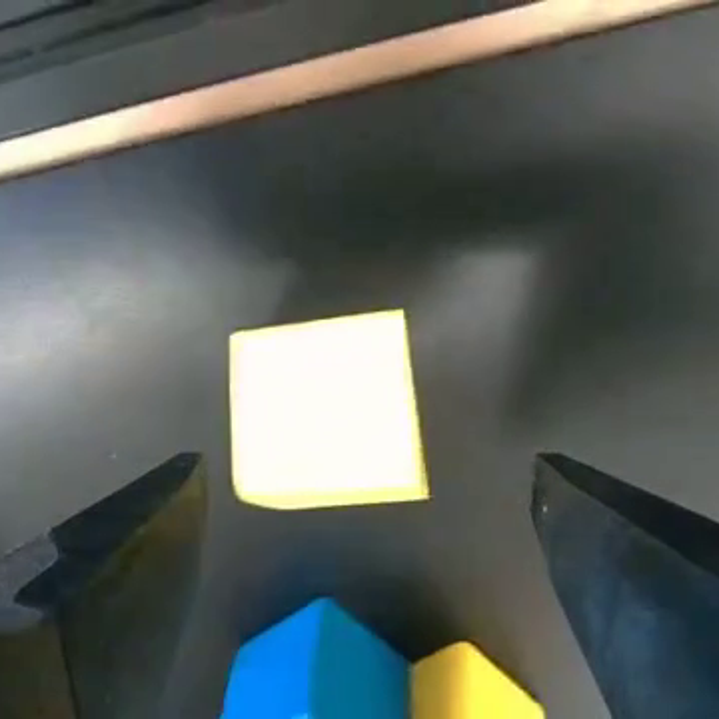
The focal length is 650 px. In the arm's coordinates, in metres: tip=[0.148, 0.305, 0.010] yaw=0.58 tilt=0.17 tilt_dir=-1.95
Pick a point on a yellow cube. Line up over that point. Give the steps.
Yellow cube: at (328, 408)
Going straight down, the gripper lands at: (376, 449)
Offset right in the image ≈ -0.007 m
Offset up in the image ≈ 0.017 m
Image right, in the arm's axes = (cos(yaw), sin(yaw)) = (cos(0.58), sin(0.58)) = (0.836, 0.548)
Image up, in the arm's axes = (-sin(yaw), cos(yaw)) = (-0.548, 0.836)
Move = offset right · image right + offset up · image up = -0.007 · (0.836, 0.548) + 0.017 · (-0.548, 0.836) = (-0.015, 0.010) m
Target = tip + move = (0.148, 0.305) + (-0.015, 0.010) = (0.133, 0.315) m
Length of the move = √((-0.015)² + 0.010²) = 0.018 m
Lined up before moving (within 0.02 m)? 0.018 < 0.02, so yes
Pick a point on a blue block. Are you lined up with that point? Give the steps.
Blue block: at (318, 662)
Going straight down, the gripper lands at: (376, 449)
Offset right in the image ≈ -0.009 m
Offset up in the image ≈ -0.043 m
Image right, in the arm's axes = (cos(yaw), sin(yaw)) = (cos(0.58), sin(0.58)) = (0.836, 0.548)
Image up, in the arm's axes = (-sin(yaw), cos(yaw)) = (-0.548, 0.836)
Move = offset right · image right + offset up · image up = -0.009 · (0.836, 0.548) + (-0.043) · (-0.548, 0.836) = (0.016, -0.041) m
Target = tip + move = (0.148, 0.305) + (0.016, -0.041) = (0.164, 0.264) m
Length of the move = √(0.016² + (-0.041)²) = 0.044 m
Lined up (within 0.02 m)? 0.044 ≥ 0.02, so no
